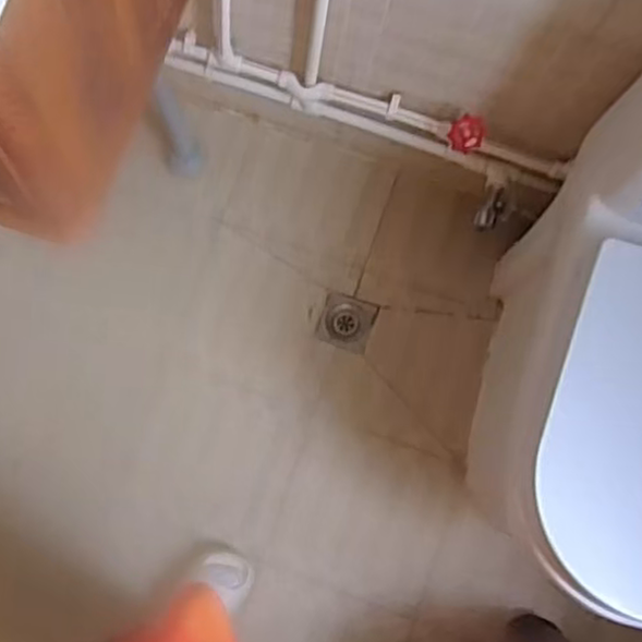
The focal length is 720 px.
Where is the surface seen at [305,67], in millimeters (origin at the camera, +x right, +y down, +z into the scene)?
(-38, -392, 1221)

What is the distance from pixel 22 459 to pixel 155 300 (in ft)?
1.309

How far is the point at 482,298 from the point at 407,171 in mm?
270

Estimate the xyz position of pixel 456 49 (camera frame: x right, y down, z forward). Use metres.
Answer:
(0.177, -0.374, 1.133)

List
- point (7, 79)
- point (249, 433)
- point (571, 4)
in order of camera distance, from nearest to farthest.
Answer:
point (7, 79), point (571, 4), point (249, 433)

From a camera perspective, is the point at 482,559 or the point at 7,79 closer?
the point at 7,79

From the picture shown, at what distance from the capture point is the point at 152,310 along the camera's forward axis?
1318 millimetres

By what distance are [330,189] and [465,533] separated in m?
0.688

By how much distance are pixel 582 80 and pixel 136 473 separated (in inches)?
37.25

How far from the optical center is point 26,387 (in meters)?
1.302

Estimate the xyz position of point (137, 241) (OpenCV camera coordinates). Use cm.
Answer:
(-34.9, -14.1, 133.6)

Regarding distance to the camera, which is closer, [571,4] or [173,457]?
[571,4]

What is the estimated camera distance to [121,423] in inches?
51.89

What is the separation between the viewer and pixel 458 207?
1407 millimetres

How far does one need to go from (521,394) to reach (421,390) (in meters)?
0.241

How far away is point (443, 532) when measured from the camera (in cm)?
129.3

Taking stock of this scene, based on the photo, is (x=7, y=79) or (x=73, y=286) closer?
(x=7, y=79)

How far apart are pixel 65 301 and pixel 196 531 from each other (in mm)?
492

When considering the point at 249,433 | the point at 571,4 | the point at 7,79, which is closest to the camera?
the point at 7,79

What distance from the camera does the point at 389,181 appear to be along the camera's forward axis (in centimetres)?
143.0

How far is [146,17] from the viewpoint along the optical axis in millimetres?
1048

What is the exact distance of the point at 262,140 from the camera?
145.0 cm

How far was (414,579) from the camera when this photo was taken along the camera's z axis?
1.264 meters
